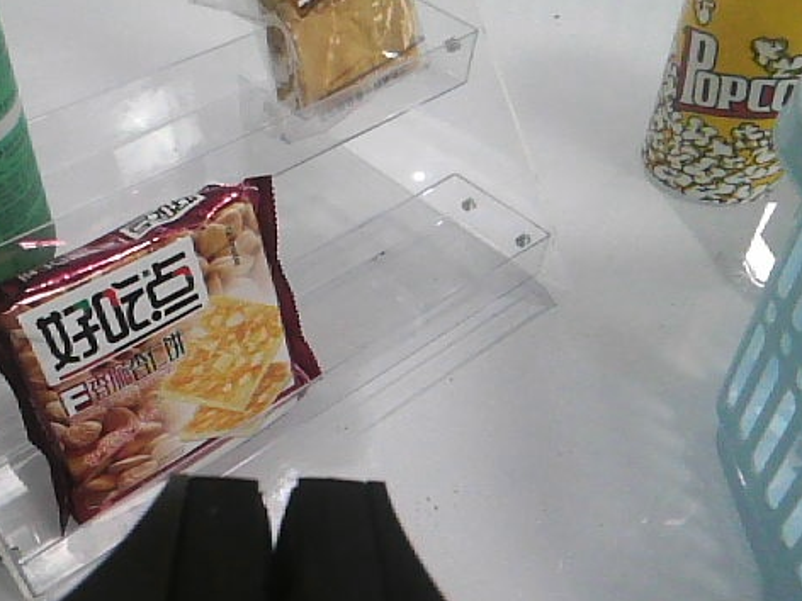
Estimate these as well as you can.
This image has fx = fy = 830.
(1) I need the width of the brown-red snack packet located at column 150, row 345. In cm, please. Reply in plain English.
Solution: 13.6 centimeters, roughly.
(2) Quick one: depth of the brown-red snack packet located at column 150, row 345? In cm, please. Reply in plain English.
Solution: The depth is 36.0 centimeters.
